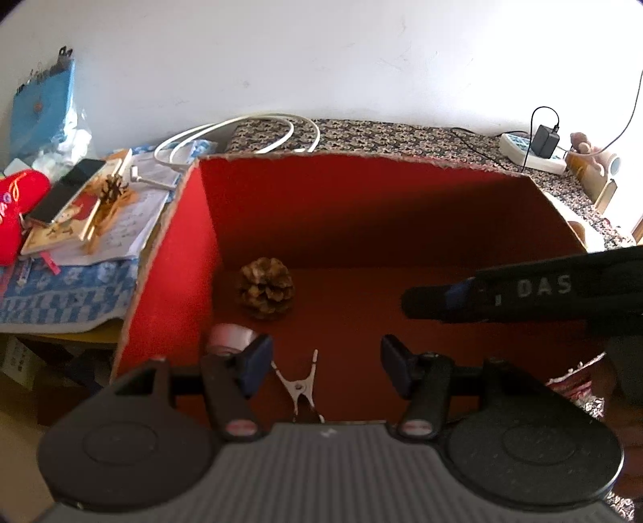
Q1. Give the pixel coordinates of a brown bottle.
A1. not visible

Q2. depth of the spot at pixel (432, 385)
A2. around 3.1 inches

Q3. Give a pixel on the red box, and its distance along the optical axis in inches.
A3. (177, 281), 6.4 inches

